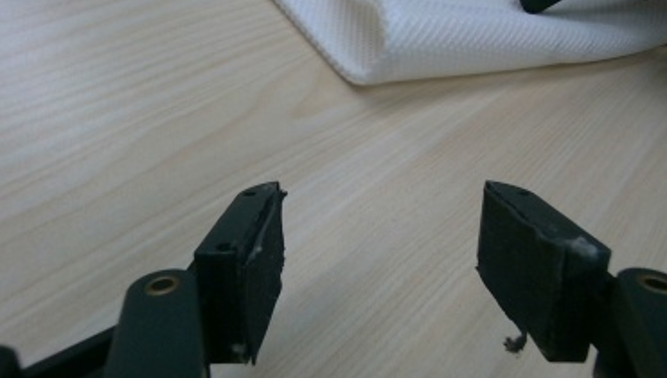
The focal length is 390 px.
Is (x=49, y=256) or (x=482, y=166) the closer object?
(x=49, y=256)

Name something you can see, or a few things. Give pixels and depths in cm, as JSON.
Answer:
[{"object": "cloth", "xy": [473, 27], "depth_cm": 22.4}]

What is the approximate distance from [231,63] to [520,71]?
0.619ft

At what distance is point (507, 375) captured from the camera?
0.139 meters

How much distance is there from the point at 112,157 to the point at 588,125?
0.862ft

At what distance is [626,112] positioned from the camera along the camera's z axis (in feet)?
0.829

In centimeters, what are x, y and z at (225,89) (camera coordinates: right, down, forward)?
(-5.4, -5.0, 19.8)

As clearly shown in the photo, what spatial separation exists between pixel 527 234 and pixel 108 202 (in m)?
0.145

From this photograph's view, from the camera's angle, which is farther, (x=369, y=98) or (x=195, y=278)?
(x=369, y=98)

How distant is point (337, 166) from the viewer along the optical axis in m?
0.181

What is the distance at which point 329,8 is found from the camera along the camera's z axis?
0.810ft

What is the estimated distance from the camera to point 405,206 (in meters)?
0.175

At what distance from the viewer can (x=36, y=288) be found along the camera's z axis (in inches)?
5.12

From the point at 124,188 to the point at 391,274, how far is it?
0.110 m

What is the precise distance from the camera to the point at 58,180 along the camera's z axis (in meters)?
0.153

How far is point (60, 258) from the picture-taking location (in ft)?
0.448

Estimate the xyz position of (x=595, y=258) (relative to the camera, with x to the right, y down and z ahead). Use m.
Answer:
(0.046, 0.012, 0.067)

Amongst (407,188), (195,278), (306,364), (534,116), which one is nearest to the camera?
(195,278)
